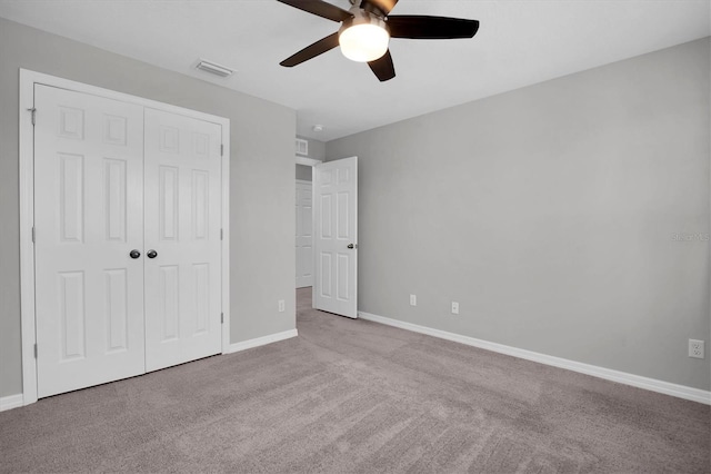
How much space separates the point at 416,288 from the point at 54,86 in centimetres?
365

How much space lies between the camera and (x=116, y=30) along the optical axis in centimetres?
232

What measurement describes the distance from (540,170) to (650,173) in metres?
0.76

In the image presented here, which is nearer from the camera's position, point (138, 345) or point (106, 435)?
point (106, 435)

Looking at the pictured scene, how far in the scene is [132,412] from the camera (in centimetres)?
220

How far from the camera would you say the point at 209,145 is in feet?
10.2

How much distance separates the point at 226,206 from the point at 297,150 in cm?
173

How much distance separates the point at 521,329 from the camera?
10.5 feet

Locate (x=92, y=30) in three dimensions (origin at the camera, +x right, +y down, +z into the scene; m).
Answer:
(-1.77, -1.39, 2.32)

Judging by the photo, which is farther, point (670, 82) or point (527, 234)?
point (527, 234)

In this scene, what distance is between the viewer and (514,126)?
10.6 ft

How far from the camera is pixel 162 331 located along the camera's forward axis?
2.87m

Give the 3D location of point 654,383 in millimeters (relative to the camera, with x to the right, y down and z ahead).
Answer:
(2203, 1075, 2533)

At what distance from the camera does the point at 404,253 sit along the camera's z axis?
4.18 m

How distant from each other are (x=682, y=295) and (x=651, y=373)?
2.03 feet

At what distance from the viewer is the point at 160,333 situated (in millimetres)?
2857

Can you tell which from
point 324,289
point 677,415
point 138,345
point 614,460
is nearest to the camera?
point 614,460

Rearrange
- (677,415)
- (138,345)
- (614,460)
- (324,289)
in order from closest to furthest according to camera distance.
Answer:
(614,460) → (677,415) → (138,345) → (324,289)

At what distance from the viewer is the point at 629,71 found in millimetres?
2635

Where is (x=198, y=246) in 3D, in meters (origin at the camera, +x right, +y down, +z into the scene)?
(-1.40, 0.08, 3.07)

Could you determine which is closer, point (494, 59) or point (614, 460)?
point (614, 460)

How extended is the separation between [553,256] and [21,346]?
13.3ft

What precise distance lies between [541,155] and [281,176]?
2.53m
